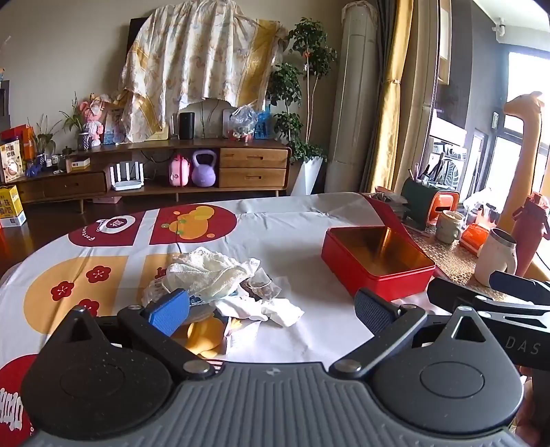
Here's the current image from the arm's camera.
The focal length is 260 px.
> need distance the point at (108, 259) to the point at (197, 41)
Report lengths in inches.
69.6 in
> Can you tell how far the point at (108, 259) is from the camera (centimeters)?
45.3 cm
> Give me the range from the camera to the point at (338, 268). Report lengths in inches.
19.0 in
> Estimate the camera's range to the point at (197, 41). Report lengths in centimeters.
145.8 cm
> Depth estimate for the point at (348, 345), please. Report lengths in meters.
0.337 m
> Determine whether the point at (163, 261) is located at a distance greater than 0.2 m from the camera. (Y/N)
Y
